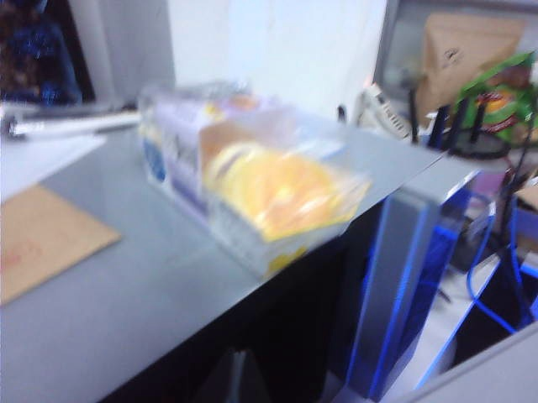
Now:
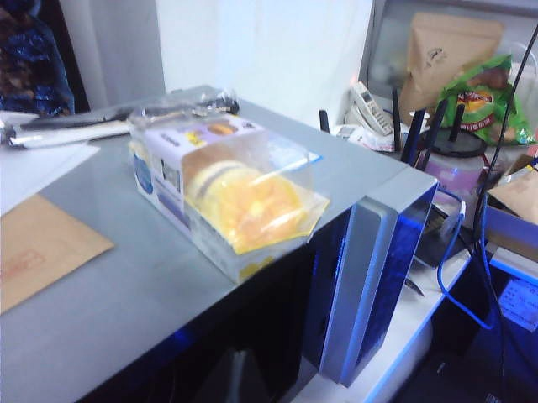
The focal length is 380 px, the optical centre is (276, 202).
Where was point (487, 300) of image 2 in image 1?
[518, 308]
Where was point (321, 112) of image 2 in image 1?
[339, 109]
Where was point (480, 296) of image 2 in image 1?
[510, 305]
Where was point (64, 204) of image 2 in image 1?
[66, 194]
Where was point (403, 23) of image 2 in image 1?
[416, 25]
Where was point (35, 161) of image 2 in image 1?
[37, 151]
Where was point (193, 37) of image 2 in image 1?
[205, 34]
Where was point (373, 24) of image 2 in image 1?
[386, 27]
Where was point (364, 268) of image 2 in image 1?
[398, 268]
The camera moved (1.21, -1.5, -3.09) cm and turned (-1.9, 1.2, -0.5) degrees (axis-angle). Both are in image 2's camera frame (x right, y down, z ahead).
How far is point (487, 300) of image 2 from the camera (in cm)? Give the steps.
In image 1: (518, 308)
Lens distortion: small
With the camera's turn undone = (518, 308) rotated by (1.9, -1.2, 0.5) degrees = (504, 295)
Parallax in x = 504 - 487 = 17 px
Pixels from centre = 504 - 276 = 228 px
Depth = (focal length × move right - pixels from centre × move ahead) / parallax = (380 × 1.21 - 228 × (-3.09)) / 17 = (459.8 - (-704.52)) / 17 = 1164.32 / 17 = 68.5 cm
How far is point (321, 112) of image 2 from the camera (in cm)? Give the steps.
In image 1: (339, 109)
Lens distortion: small
With the camera's turn undone = (339, 109) rotated by (1.9, -1.2, 0.5) degrees = (332, 96)
Parallax in y = 96 - 112 = -16 px
Pixels from centre = 96 - 202 = -106 px
Depth = (focal length × move down - pixels from centre × move ahead) / parallax = (380 × (-1.5) - (-106) × (-3.09)) / (-16) = (-570 - 327.54) / (-16) = -897.54 / (-16) = 56.1 cm
